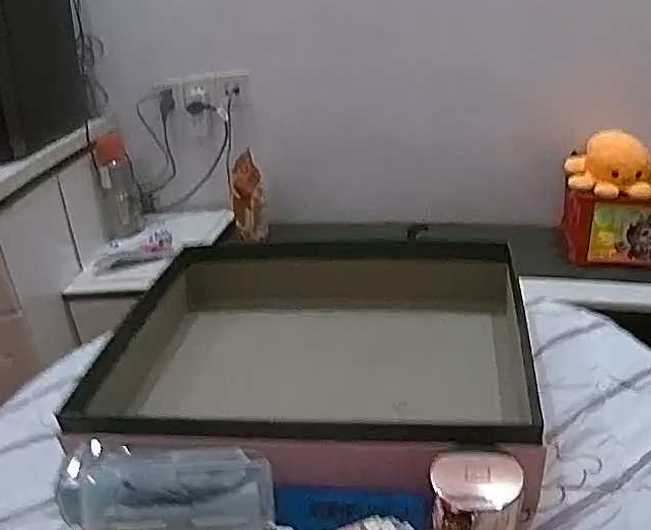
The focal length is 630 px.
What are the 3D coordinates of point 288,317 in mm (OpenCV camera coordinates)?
(-31, 43, 518)

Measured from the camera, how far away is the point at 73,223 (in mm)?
1376

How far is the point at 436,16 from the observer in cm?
130.8

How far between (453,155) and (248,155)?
468 millimetres

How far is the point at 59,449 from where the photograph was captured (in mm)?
399

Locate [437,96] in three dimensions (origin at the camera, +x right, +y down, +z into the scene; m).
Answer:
(0.242, -0.390, 1.386)

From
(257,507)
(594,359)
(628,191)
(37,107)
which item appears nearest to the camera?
(257,507)

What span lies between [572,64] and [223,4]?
79.8cm

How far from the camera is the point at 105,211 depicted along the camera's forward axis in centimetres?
149.5

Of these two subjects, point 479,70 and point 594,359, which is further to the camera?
point 479,70

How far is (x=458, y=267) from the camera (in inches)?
20.03

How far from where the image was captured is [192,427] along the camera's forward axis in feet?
1.067

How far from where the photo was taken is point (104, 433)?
1.107 ft

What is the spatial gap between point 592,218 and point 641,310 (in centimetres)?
22.2

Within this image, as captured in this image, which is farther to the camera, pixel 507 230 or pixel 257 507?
pixel 507 230

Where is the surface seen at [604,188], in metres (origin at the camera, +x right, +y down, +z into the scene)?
(0.552, -0.174, 1.175)

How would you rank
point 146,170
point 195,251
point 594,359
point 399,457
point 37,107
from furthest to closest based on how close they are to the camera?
point 146,170
point 37,107
point 195,251
point 594,359
point 399,457

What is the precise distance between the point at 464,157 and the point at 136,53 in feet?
2.761

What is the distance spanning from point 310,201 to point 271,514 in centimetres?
130.5

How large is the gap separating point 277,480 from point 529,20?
124.4 centimetres

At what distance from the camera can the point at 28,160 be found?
122.8cm

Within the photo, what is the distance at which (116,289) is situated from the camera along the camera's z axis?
128.9 centimetres

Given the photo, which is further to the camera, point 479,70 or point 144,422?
point 479,70
